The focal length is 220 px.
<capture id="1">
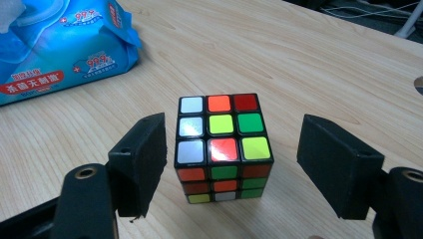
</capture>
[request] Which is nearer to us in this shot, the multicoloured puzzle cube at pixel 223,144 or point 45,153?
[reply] multicoloured puzzle cube at pixel 223,144
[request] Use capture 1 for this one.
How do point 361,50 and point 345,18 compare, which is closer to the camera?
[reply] point 361,50
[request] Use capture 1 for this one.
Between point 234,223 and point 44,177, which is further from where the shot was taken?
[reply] point 44,177
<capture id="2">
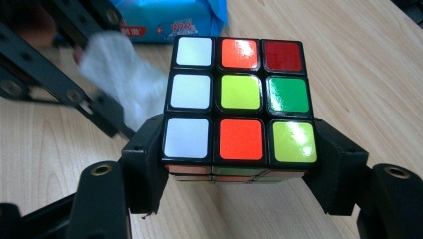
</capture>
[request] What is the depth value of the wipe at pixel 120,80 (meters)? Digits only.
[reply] 0.110
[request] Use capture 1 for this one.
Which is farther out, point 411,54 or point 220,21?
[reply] point 220,21
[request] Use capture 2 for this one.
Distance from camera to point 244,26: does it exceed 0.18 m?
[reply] yes
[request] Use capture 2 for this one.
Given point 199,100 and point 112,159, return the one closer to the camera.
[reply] point 199,100
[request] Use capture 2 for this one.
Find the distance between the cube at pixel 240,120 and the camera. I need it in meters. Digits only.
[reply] 0.070
